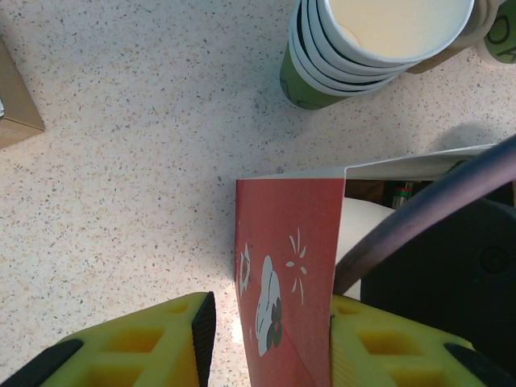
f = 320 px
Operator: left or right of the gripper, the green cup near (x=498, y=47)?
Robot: My answer: right.
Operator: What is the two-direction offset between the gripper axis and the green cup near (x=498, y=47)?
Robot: It's 25.1 cm right and 6.0 cm up in the gripper's frame.
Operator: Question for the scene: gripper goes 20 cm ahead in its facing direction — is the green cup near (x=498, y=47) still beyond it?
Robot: yes
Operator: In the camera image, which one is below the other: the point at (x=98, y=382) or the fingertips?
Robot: The point at (x=98, y=382) appears below the fingertips in the camera image.
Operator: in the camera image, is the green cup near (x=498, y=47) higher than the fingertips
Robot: Yes.
